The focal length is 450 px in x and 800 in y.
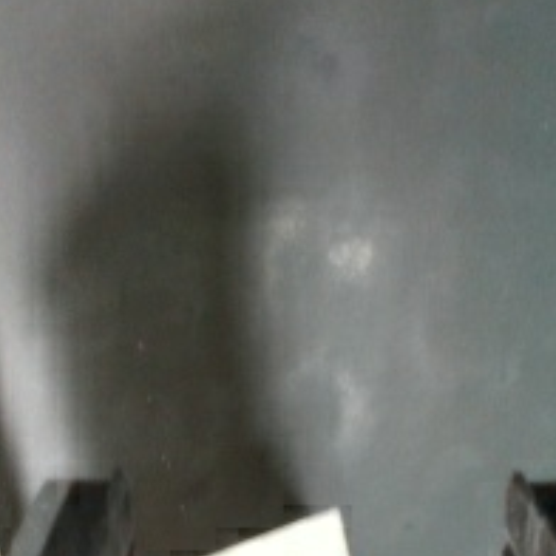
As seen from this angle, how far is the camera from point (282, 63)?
12.7 centimetres

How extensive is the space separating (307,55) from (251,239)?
36mm

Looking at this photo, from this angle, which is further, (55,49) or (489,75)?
(489,75)

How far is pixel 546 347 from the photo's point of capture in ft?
0.578

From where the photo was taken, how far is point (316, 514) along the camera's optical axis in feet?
0.594

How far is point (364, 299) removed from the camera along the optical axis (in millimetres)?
155

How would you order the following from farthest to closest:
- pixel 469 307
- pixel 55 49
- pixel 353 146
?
pixel 469 307 → pixel 353 146 → pixel 55 49

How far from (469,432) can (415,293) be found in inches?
1.99

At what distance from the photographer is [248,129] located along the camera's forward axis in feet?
0.429

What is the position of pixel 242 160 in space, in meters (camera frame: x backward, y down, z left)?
(-0.133, -0.020, 0.011)

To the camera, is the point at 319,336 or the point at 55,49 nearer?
the point at 55,49

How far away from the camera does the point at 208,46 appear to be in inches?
4.81

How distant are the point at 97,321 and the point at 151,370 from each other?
0.019 m

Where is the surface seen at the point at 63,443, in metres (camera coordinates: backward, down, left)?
(-0.151, 0.031, 0.071)

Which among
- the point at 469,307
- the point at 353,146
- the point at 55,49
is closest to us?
the point at 55,49

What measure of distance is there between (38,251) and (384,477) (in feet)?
0.437

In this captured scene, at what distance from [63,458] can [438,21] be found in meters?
0.143

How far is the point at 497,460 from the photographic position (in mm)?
191

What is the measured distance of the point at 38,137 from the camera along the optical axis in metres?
0.122

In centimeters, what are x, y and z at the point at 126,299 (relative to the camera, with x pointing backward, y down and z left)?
(-14.0, 0.4, 4.7)

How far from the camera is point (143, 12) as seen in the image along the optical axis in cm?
11.7

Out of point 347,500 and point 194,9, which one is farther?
point 347,500
